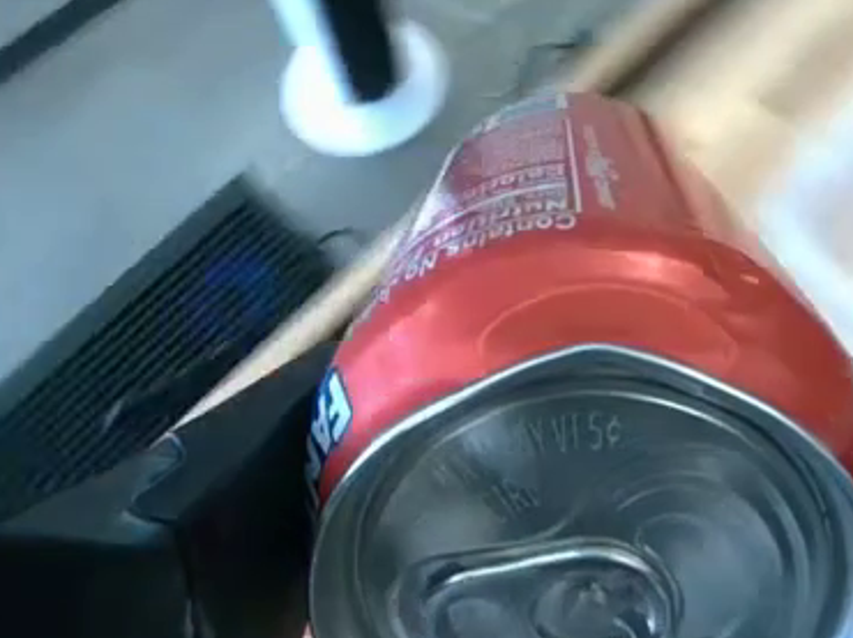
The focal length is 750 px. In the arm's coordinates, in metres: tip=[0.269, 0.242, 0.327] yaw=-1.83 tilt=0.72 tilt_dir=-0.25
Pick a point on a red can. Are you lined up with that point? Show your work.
Red can: at (595, 355)
Where the gripper would land if lowered straight down: (575, 376)
Gap right in the image ~ -0.002 m
Gap up in the image ~ -0.006 m (measured in the arm's xy plane; from this camera angle, the point appears above the landing spot)
Image right, in the arm's axes = (cos(yaw), sin(yaw)) = (cos(-1.83), sin(-1.83)) = (-0.256, -0.967)
Image up, in the arm's axes = (-sin(yaw), cos(yaw)) = (0.967, -0.256)
Move = gap right * image right + gap up * image up = -0.002 * (-0.256, -0.967) + (-0.006) * (0.967, -0.256) = (-0.005, 0.003) m
Goal = tip + move = (0.269, 0.242) + (-0.005, 0.003) = (0.264, 0.245) m
Length of the move = sqrt((-0.005)**2 + 0.003**2) = 0.006 m
Lined up (within 0.02 m)? 0.006 < 0.02, so yes
